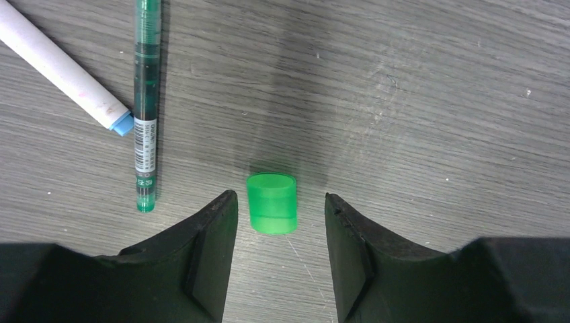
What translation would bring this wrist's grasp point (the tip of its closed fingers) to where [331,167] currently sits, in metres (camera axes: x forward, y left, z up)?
(0.004, -0.027, 0.016)

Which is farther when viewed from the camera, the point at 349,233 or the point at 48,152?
the point at 48,152

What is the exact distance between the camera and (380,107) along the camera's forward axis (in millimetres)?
135

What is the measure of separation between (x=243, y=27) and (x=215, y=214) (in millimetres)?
75

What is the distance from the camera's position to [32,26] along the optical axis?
117mm

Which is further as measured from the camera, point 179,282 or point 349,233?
point 349,233

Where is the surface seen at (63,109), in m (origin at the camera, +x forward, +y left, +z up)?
(0.139, 0.107, 0.026)

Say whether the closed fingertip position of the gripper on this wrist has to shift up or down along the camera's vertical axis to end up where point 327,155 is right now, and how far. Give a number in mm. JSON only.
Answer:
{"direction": "up", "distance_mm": 22}

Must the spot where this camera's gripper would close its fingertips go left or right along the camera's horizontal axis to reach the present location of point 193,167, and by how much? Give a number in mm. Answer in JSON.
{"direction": "left", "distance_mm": 47}

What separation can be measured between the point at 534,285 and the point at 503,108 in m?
0.132

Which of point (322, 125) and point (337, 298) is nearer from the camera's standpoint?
point (337, 298)

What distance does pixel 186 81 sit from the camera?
5.13 inches

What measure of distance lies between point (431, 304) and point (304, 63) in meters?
0.103

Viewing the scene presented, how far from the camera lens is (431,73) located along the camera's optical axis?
0.412ft

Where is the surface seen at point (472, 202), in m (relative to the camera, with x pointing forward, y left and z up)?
(0.164, -0.107, -0.022)

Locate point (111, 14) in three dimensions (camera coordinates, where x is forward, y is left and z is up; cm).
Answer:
(11.6, 7.0, 6.0)

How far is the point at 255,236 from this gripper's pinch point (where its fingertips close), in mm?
47

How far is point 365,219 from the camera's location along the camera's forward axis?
10.3 cm

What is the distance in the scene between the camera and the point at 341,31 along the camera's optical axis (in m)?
0.117

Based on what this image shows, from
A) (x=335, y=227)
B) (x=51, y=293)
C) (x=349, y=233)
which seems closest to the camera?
(x=51, y=293)

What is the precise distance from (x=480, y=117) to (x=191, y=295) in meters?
0.143

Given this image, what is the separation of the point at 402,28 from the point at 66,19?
137 millimetres

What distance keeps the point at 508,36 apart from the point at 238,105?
0.383ft

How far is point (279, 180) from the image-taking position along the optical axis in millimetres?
143

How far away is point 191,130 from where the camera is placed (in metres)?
0.143

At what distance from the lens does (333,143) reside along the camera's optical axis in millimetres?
145

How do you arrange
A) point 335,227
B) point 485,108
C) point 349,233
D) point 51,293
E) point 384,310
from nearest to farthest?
point 51,293 → point 384,310 → point 349,233 → point 335,227 → point 485,108
